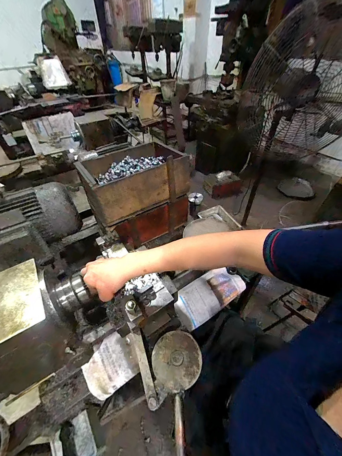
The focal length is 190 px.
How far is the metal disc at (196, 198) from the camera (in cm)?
90.7
